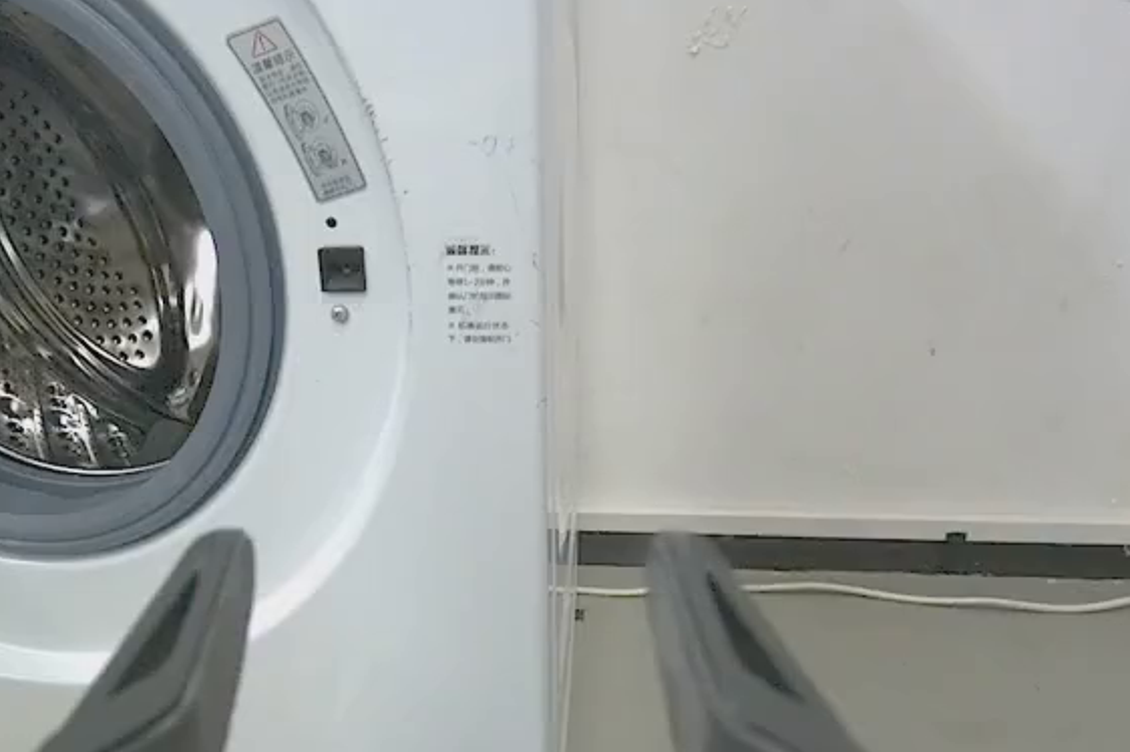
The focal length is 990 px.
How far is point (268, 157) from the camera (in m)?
0.455
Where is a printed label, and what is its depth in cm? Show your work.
Position in the image: (262, 47)
Edges: (253, 27), (347, 193)
Size in pixels = √((347 - 253)² + (193 - 27)²) = 191 px
Physical size ≈ 8.1 cm
Distance = focal length · physical size / size in pixels = 990 · 8.1 / 191 = 42.0 cm
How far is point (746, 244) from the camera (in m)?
0.925
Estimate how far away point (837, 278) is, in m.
0.925
